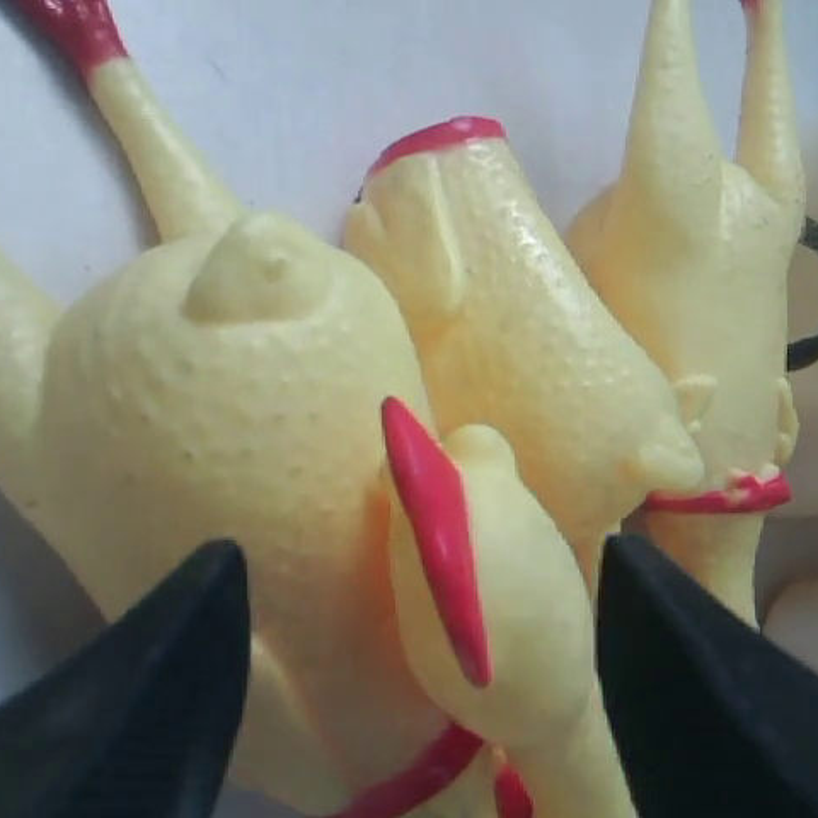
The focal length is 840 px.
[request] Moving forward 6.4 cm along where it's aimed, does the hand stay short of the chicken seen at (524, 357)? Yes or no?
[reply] yes
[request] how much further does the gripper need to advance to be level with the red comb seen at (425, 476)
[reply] about 1.8 cm
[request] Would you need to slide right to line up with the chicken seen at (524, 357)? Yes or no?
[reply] yes
